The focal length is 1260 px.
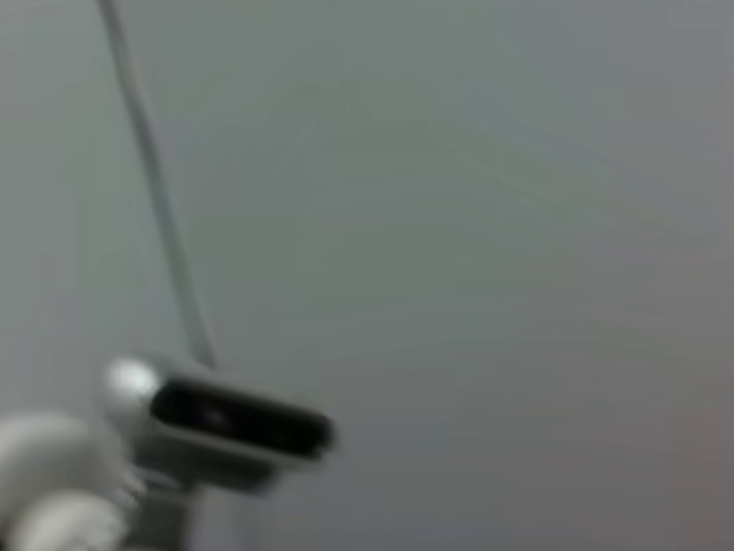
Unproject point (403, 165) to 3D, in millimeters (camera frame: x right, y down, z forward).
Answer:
(21, -63, 722)

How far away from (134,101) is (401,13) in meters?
0.169

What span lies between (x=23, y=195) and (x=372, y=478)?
238 millimetres

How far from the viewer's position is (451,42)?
0.750m

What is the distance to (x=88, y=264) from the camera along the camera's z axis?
0.665 metres

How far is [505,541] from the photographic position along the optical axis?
683 millimetres

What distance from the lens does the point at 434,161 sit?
72.8 cm

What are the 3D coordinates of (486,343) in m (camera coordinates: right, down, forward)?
(0.067, 0.038, 0.708)

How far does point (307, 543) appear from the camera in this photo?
656mm

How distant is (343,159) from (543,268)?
131mm

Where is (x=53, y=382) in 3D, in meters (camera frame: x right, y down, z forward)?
(-0.161, 0.055, 0.647)

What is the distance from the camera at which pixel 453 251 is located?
71.6 cm

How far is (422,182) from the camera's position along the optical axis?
0.723 metres

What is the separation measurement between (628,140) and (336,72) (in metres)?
0.182

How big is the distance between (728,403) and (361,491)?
0.226m

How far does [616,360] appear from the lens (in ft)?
2.373

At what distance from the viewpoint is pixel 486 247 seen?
2.370 feet

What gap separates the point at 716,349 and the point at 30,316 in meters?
0.389
